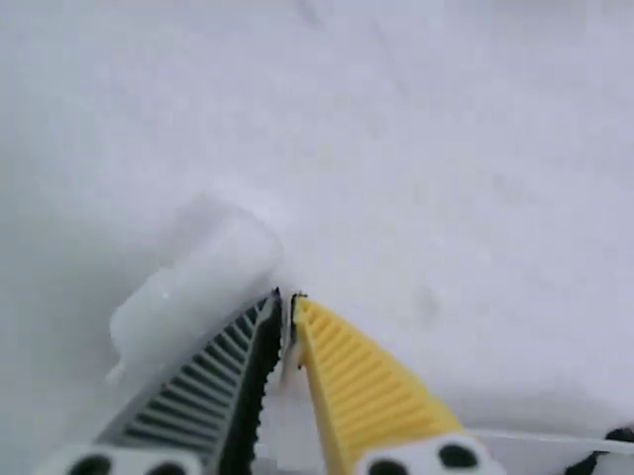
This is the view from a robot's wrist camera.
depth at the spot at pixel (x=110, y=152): 10.4 centimetres
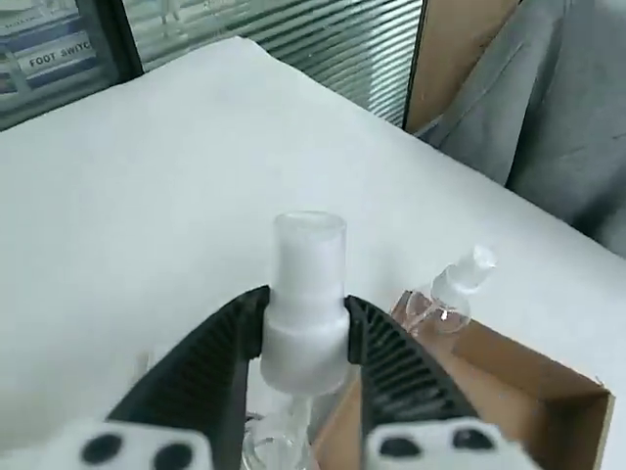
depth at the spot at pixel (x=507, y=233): 45.6 centimetres
